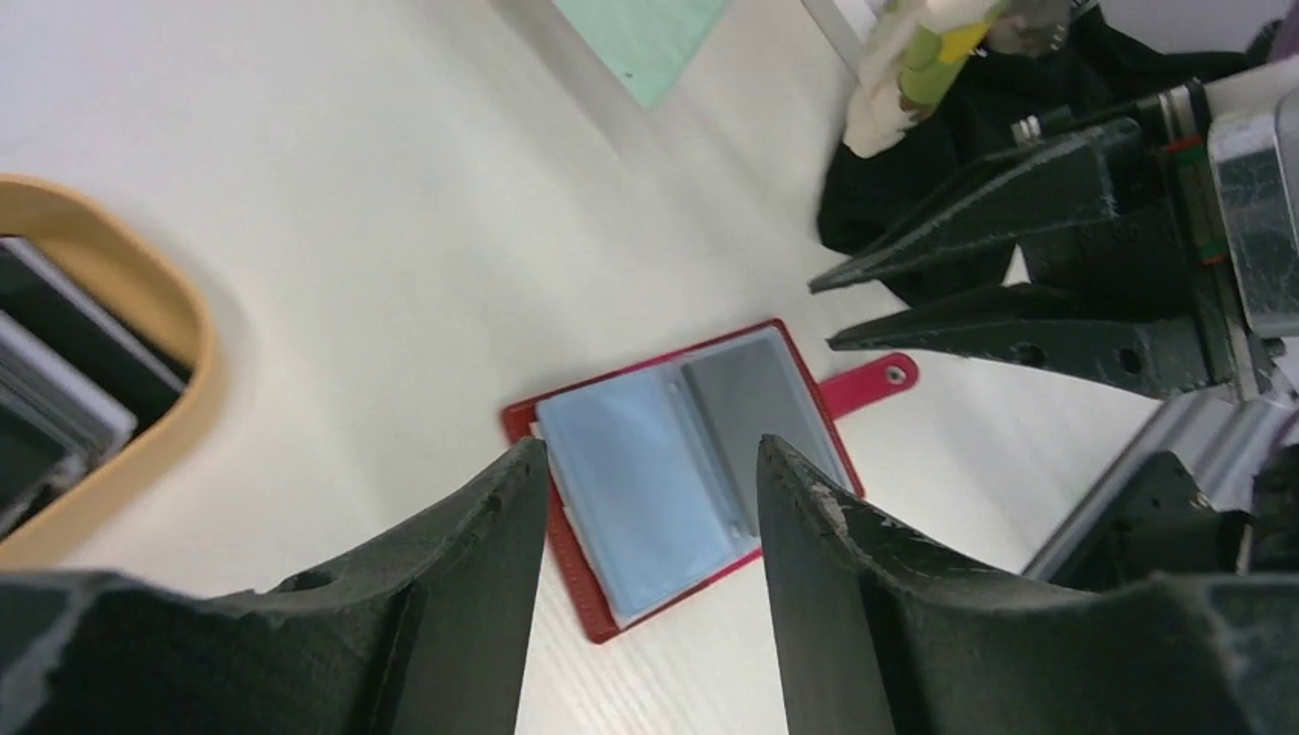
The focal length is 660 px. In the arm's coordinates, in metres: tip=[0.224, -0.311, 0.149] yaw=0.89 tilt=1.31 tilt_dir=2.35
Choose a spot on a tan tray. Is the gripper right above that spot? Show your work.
Tan tray: at (115, 264)
Spot straight below the gripper: (527, 540)
Gap right in the picture ~ -0.155 m
Gap up in the picture ~ 0.083 m
Picture right, in the arm's axes = (cos(yaw), sin(yaw)) = (cos(0.89), sin(0.89)) = (0.629, 0.777)
Picture up, in the arm's axes = (-sin(yaw), cos(yaw)) = (-0.777, 0.629)
Move = gap right * picture right + gap up * picture up = -0.155 * (0.629, 0.777) + 0.083 * (-0.777, 0.629) = (-0.162, -0.068) m
Goal = tip + move = (0.224, -0.311) + (-0.162, -0.068) = (0.062, -0.379) m
Length of the move = sqrt((-0.162)**2 + (-0.068)**2) = 0.176 m
Lined up (within 0.02 m)? 0.176 >= 0.02, so no
